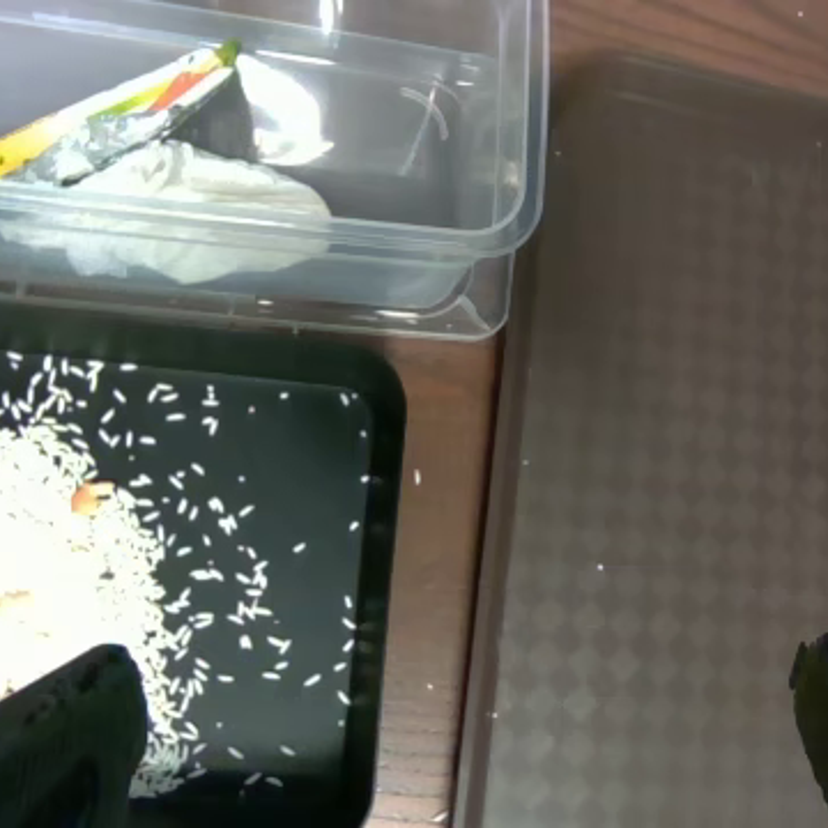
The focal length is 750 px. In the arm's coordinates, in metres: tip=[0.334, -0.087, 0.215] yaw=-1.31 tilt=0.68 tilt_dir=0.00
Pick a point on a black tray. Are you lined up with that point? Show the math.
Black tray: pixel (307, 451)
Spot straight below the gripper: (349, 597)
Error right in the picture ~ -0.020 m
Error up in the picture ~ 0.059 m
Picture right, in the arm's axes = (cos(yaw), sin(yaw)) = (cos(-1.31), sin(-1.31)) = (0.258, -0.966)
Picture up, in the arm's axes = (-sin(yaw), cos(yaw)) = (0.966, 0.258)
Move = error right * picture right + error up * picture up = -0.020 * (0.258, -0.966) + 0.059 * (0.966, 0.258) = (0.052, 0.035) m
New position = tip + move = (0.334, -0.087) + (0.052, 0.035) = (0.386, -0.052) m
Length of the move = sqrt(0.052**2 + 0.035**2) = 0.063 m
Lined up (within 0.02 m)? 0.063 >= 0.02, so no
